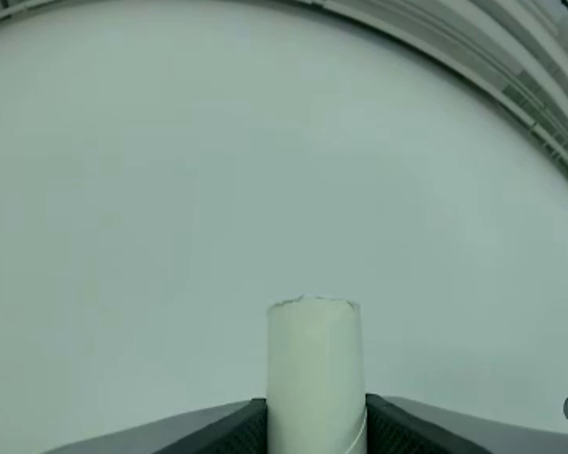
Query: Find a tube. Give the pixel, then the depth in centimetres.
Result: (314, 421), 8 centimeters
